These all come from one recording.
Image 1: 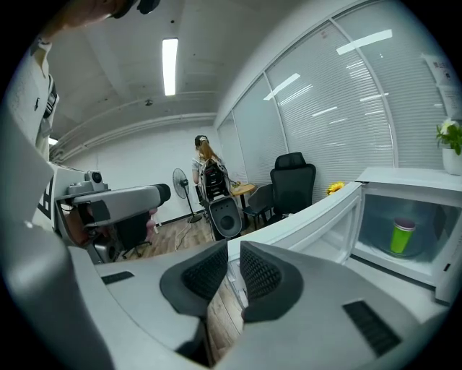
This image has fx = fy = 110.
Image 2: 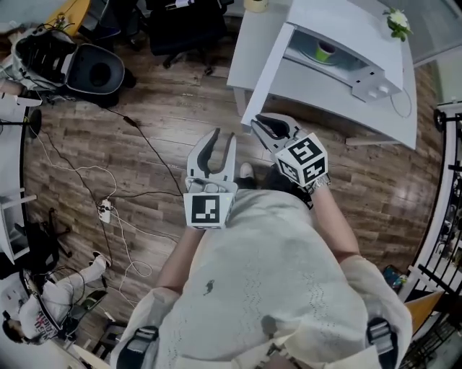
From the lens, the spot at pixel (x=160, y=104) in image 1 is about 239 centimeters away.
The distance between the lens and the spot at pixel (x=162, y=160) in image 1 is 283 centimeters.
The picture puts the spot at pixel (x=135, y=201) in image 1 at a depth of 8 centimeters.
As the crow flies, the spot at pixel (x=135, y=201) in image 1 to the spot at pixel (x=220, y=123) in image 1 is 326 centimeters.
